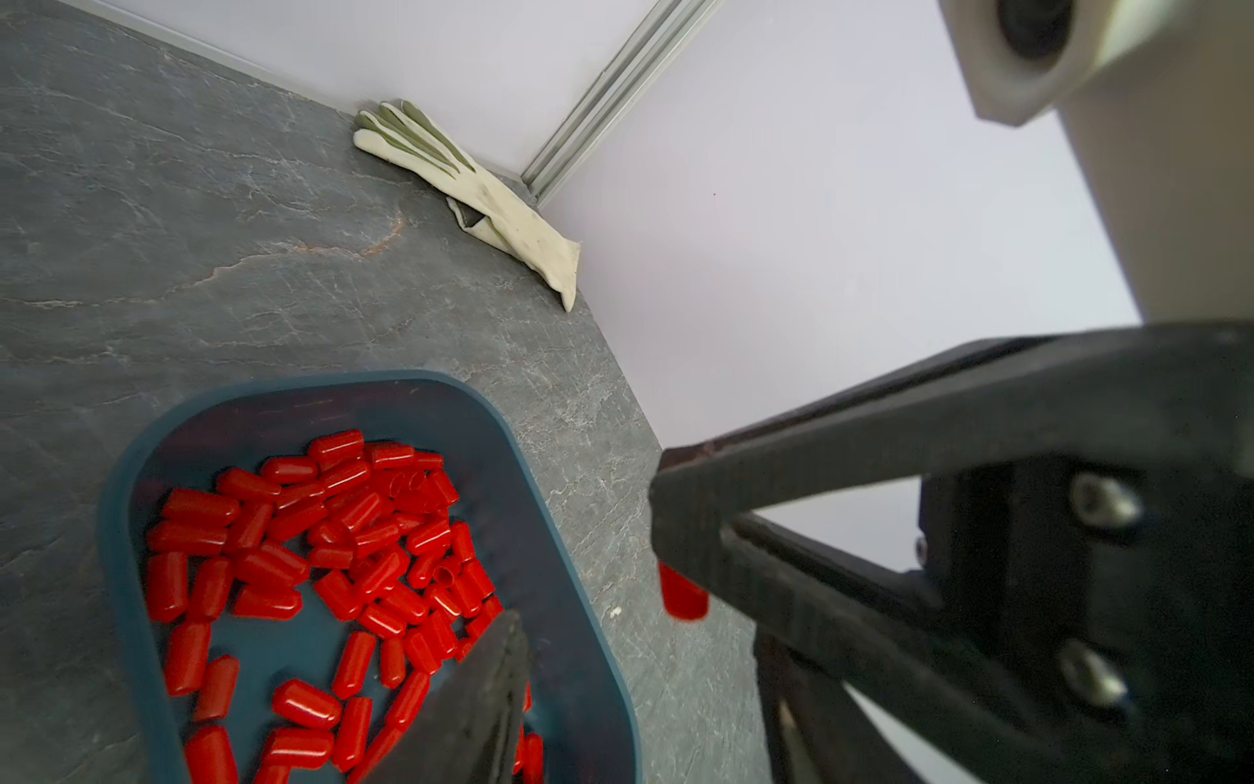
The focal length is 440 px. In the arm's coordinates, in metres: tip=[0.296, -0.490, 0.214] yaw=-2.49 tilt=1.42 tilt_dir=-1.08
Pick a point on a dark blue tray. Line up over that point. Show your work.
Dark blue tray: pixel (245, 423)
Spot straight below the gripper: (632, 636)
Offset right in the picture: about -0.090 m
Offset up in the picture: about 0.094 m
Picture right, in the arm's axes = (cos(yaw), sin(yaw)) = (cos(-2.49), sin(-2.49)) = (-0.795, -0.606)
Picture up, in the arm's axes = (-sin(yaw), cos(yaw)) = (0.606, -0.795)
Move = offset right * picture right + offset up * picture up = -0.090 * (-0.795, -0.606) + 0.094 * (0.606, -0.795) = (0.129, -0.020) m
Target = tip + move = (0.296, -0.490) + (0.129, -0.020) = (0.425, -0.510) m
Distance to move = sqrt(0.129^2 + (-0.020)^2) = 0.131 m
Lined up before moving (within 0.02 m)? 0.131 >= 0.02, so no
